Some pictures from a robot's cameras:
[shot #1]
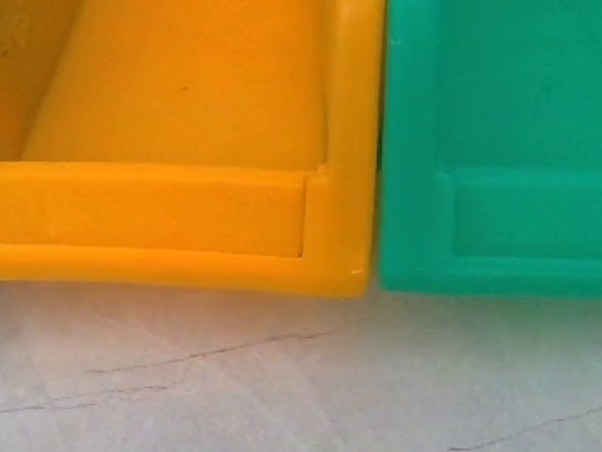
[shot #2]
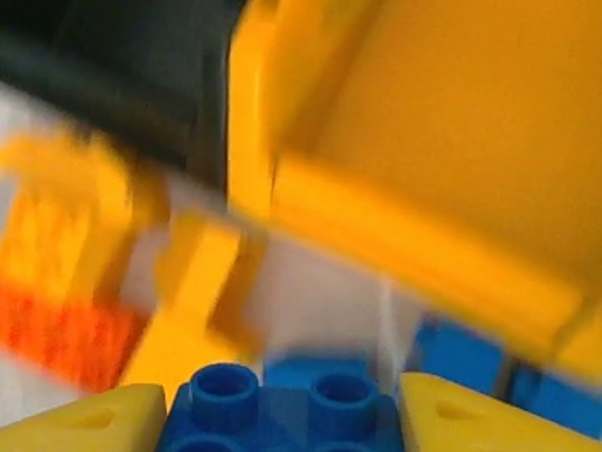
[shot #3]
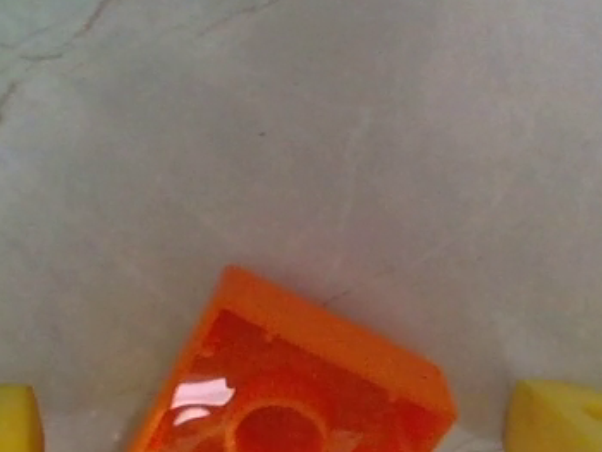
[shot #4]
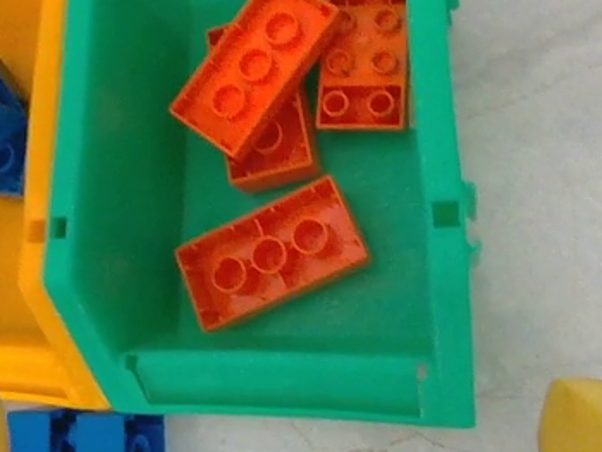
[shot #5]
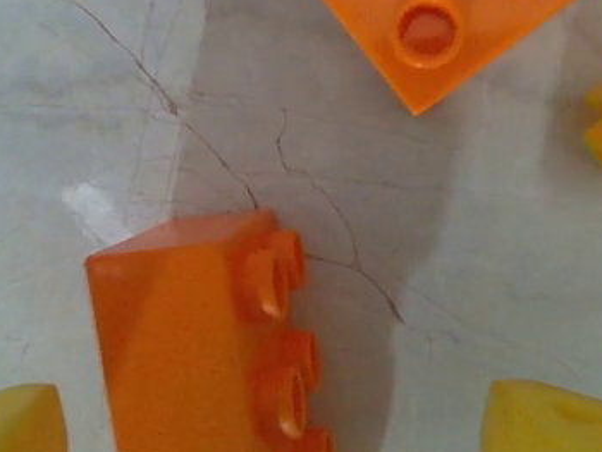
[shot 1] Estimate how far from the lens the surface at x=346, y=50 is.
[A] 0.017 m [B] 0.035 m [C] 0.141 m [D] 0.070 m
[C] 0.141 m

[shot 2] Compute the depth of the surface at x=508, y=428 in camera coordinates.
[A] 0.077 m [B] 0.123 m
[A] 0.077 m

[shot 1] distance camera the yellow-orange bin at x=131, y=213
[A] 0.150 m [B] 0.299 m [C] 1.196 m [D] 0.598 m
[A] 0.150 m

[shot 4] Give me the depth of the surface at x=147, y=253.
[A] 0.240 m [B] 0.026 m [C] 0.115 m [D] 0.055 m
[A] 0.240 m

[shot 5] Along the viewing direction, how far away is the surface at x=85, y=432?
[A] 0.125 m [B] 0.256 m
[A] 0.125 m

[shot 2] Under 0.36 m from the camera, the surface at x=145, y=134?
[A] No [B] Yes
[B] Yes

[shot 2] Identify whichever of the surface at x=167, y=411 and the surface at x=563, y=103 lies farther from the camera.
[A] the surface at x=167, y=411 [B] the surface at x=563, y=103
[B] the surface at x=563, y=103

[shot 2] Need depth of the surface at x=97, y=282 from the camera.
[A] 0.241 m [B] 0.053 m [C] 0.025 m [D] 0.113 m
[A] 0.241 m

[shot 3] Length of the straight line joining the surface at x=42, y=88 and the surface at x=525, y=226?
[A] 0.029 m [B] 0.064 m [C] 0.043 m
[B] 0.064 m

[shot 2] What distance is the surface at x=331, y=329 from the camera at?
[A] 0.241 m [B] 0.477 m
[A] 0.241 m

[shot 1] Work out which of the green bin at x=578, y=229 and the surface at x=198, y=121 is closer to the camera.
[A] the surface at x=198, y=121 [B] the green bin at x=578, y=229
[B] the green bin at x=578, y=229

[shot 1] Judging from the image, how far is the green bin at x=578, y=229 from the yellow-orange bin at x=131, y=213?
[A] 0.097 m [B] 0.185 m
[A] 0.097 m

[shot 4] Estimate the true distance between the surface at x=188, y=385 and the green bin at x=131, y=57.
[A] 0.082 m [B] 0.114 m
[B] 0.114 m

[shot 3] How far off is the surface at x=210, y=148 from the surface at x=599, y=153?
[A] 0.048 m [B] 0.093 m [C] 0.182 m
[A] 0.048 m

